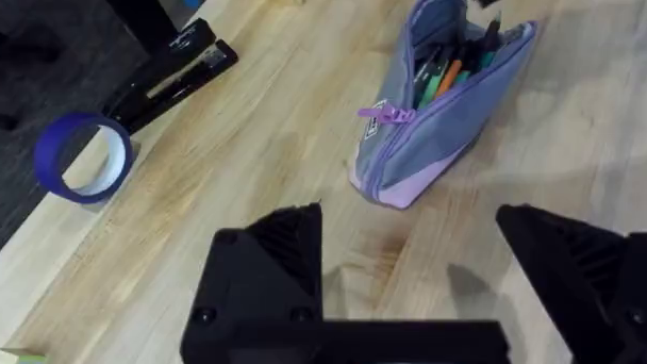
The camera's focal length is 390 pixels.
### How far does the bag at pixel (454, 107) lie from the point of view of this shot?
approximately 13.0 inches

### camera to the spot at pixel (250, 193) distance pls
approximately 16.7 inches

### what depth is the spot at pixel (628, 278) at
approximately 5.7 inches

